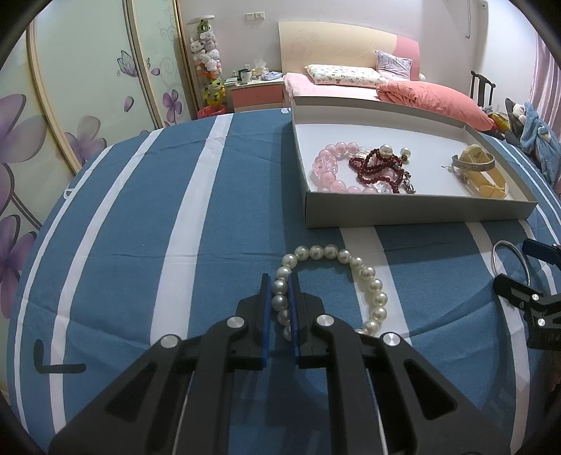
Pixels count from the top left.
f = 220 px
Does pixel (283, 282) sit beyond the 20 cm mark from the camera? No.
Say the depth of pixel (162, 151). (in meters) 0.255 m.
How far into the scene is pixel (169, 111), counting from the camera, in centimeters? 128.0 cm.
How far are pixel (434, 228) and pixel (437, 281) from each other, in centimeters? 5.0 cm.
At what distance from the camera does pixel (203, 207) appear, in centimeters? 17.5 cm.
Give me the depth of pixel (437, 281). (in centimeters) 11.8 cm.
